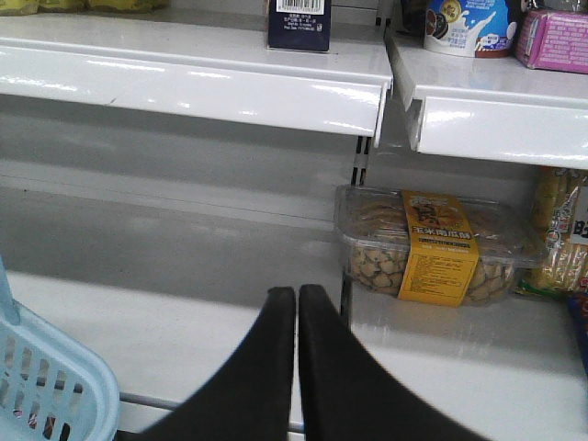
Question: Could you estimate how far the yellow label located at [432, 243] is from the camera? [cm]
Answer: 50.3 cm

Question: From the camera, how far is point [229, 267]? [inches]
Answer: 23.4 in

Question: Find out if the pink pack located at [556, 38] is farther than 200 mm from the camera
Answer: Yes

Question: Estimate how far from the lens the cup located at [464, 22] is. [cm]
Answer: 33.8 cm

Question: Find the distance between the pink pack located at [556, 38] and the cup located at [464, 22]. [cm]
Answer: 6.5 cm

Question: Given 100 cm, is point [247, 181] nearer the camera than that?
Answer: Yes

